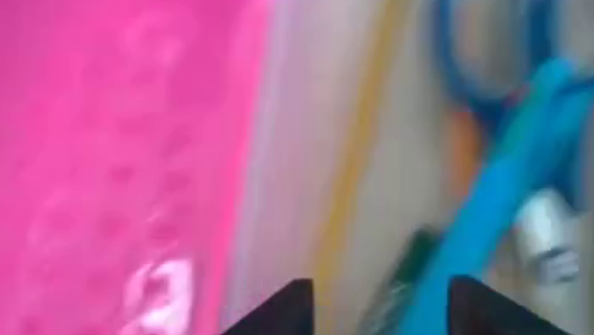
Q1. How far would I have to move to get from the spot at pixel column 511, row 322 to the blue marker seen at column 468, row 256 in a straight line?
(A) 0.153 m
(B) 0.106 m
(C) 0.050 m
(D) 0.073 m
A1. D

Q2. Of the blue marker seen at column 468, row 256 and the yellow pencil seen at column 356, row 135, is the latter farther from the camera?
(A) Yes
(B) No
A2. A

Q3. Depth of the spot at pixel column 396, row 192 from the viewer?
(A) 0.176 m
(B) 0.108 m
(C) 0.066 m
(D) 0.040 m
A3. A

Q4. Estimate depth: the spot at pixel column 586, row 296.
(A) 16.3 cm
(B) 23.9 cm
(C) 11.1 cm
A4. A

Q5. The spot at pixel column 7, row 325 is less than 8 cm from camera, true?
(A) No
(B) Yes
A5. A

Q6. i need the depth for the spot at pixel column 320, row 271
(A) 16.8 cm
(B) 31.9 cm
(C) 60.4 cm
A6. A

